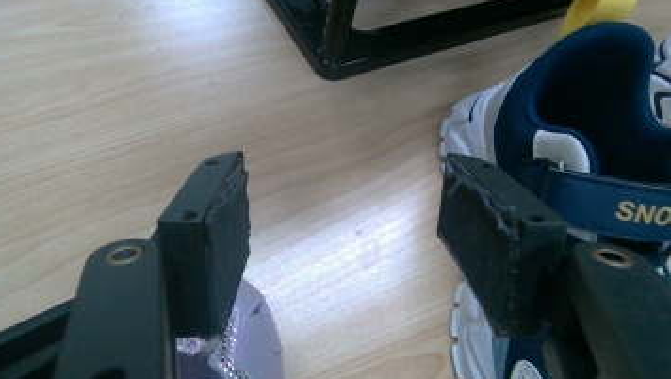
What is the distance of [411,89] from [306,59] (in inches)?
3.08

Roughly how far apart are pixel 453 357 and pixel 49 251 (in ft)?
0.670

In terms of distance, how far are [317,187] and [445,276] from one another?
0.283 feet

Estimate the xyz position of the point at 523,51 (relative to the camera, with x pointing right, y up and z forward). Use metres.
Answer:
(0.153, 0.112, 0.339)

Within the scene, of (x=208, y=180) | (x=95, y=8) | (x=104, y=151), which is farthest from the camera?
(x=95, y=8)

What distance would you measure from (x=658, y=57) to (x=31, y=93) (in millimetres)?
438

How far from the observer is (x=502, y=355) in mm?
174

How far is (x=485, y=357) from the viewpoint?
183mm

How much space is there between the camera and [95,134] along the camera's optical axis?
0.230 metres

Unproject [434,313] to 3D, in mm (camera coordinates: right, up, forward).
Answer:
(50, -64, 212)

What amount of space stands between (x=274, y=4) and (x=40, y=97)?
0.172 meters

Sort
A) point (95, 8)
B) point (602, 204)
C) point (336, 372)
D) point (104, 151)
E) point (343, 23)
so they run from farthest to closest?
point (95, 8)
point (343, 23)
point (104, 151)
point (336, 372)
point (602, 204)

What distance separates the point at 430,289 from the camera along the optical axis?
0.716 ft

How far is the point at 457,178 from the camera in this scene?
103 mm

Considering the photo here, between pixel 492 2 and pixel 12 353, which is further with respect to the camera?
pixel 492 2

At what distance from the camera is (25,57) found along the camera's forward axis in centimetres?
24.9

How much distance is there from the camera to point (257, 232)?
0.217m

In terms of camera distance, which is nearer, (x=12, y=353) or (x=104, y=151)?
(x=12, y=353)

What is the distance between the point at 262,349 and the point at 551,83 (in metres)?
0.178

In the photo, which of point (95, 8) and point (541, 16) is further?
point (541, 16)

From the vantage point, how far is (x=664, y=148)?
181mm

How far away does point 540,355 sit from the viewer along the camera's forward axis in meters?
0.162

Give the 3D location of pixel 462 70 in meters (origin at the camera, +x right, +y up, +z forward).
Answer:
(0.096, 0.090, 0.314)
